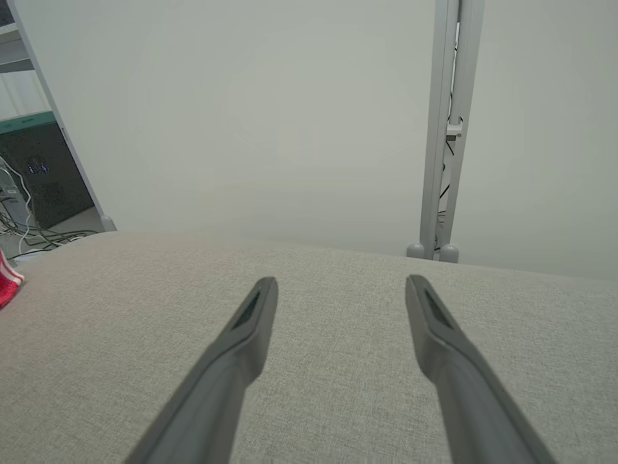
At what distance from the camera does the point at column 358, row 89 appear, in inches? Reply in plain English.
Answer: The camera sees the point at column 358, row 89 at a depth of 24.1 inches.
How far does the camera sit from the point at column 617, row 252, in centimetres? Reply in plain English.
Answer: The estimated depth of the point at column 617, row 252 from the camera is 54.3 centimetres.
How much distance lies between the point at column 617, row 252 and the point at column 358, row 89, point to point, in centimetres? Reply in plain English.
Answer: The distance of the point at column 617, row 252 from the point at column 358, row 89 is about 58.1 centimetres.
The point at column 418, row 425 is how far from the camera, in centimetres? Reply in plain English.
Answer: Relative to the camera, the point at column 418, row 425 sits at a depth of 20.3 centimetres.
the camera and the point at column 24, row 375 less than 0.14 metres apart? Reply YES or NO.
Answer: NO
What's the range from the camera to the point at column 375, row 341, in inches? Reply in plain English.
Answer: From where the picture was taken, the point at column 375, row 341 is about 10.9 inches away.
